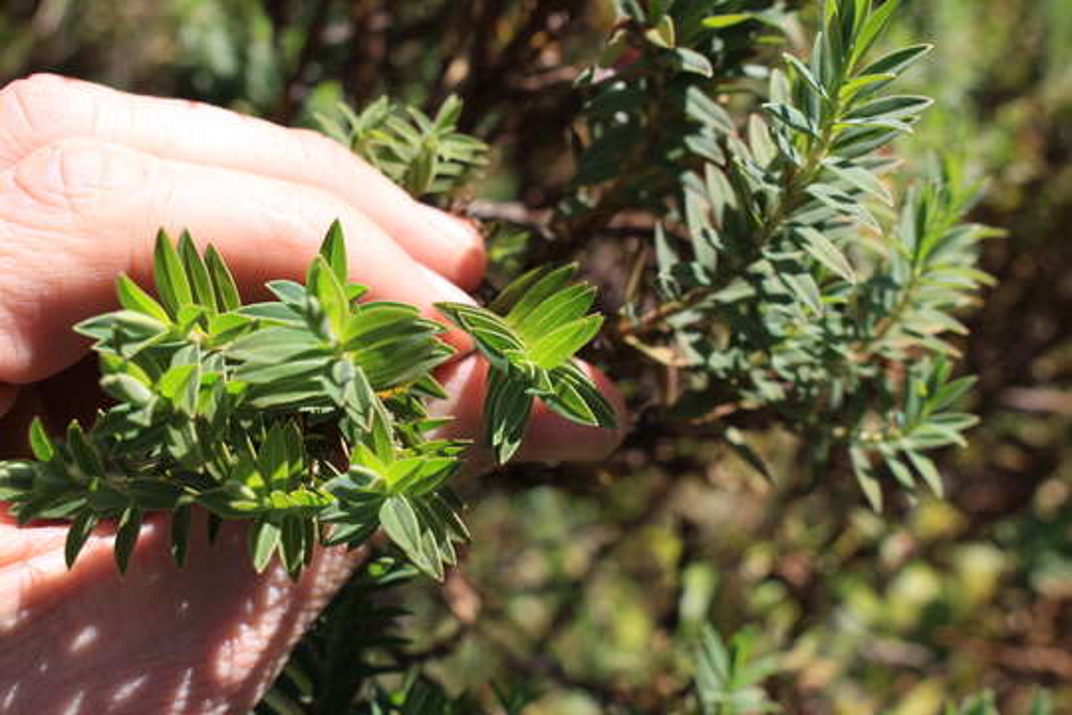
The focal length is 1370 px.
Looking at the green leaf at (507, 412), how wide is it, in centimetres? Approximately 0.7 centimetres.
Need to know how long the leaf cluster at (409, 143) is before moving on. Answer in centimetres. Approximately 3.2 centimetres.
Looking at this picture, how long is the green leaf at (507, 412), in centimetres? Approximately 1.4 centimetres.
What's the physical length of the leafy sprig at (535, 354), in centimetres? Approximately 3.0 centimetres.
